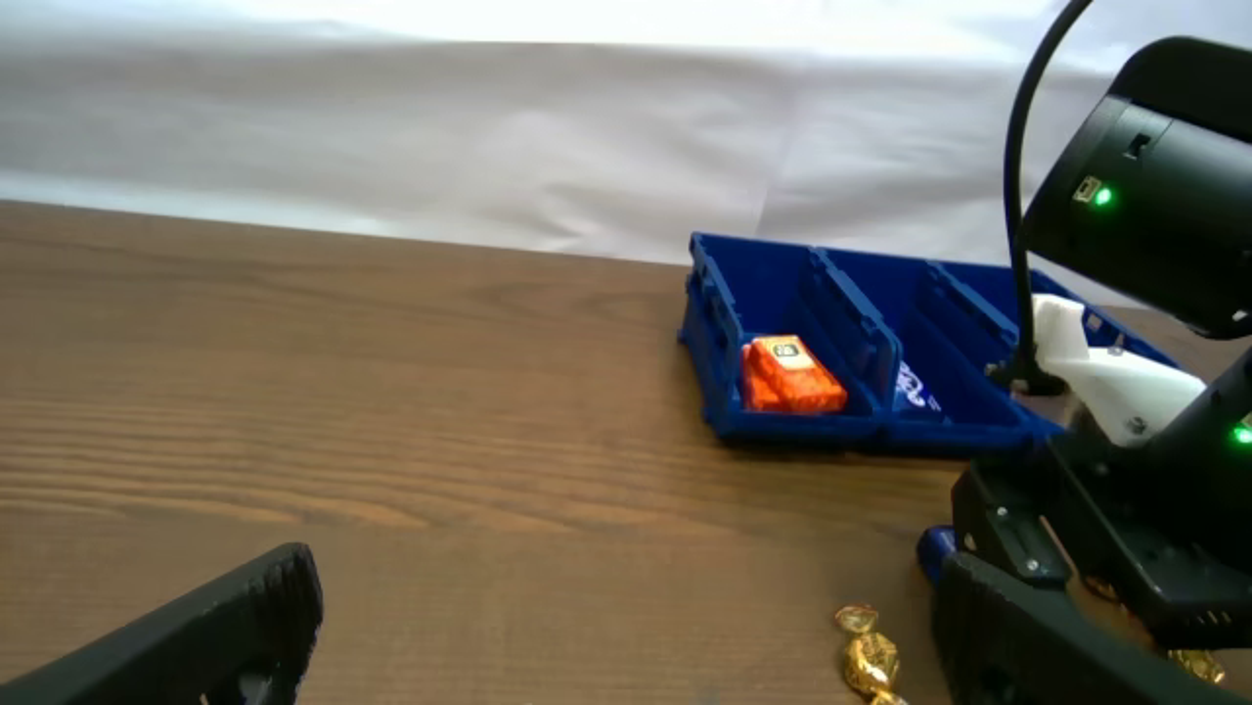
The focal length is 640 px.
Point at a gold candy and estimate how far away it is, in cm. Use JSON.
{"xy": [867, 657], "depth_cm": 27.6}
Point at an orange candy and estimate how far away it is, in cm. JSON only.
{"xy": [795, 376], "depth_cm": 39.2}
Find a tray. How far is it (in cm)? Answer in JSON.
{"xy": [859, 423], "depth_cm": 38.1}
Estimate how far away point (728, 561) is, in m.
0.33
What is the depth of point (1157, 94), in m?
0.17
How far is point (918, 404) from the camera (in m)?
0.43
